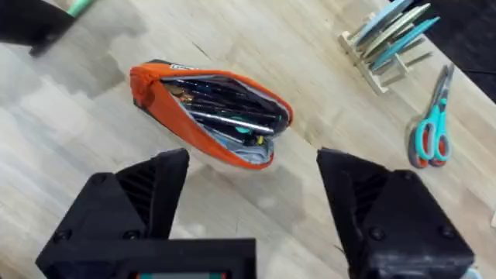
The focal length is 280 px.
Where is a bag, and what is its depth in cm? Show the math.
Pixel: (167, 101)
Edges: (131, 68), (272, 138)
Apparent span = √((272 - 131)² + (138 - 68)²) = 157 px
Physical span ≈ 21.2 cm
Depth = focal length · physical span / apparent span = 280 · 21.2 / 157 = 37.8 cm
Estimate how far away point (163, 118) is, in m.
0.385
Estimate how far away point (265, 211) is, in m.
0.446
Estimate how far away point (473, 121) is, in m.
0.545
